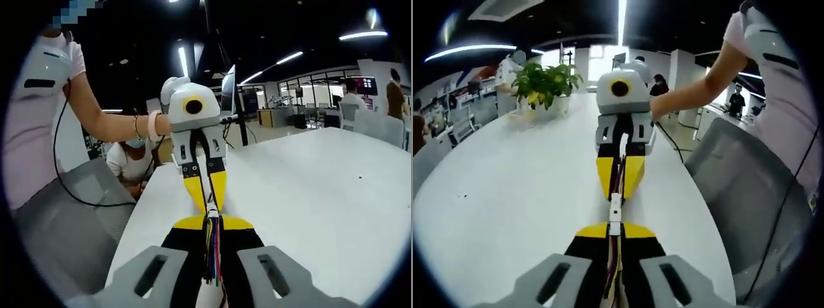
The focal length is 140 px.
(1) which of pixel column 244, row 185 and pixel column 306, row 249 does the camera see from farther away
Reply in plain English.
Solution: Pixel column 244, row 185 is more distant.
(2) Say the depth of pixel column 247, row 97. I need it in centimeters. Reply in plain English.
Solution: I'd estimate 527.9 cm.
(3) Using depth, how far is pixel column 306, row 249 from pixel column 214, row 129 (centimeters)? Reply in plain English.
Solution: Roughly 23.5 cm in a straight line.
(4) Looking at this photo, what's the depth of pixel column 271, row 134 (centimeters)? Reply in plain English.
Solution: Maybe 375.2 cm.
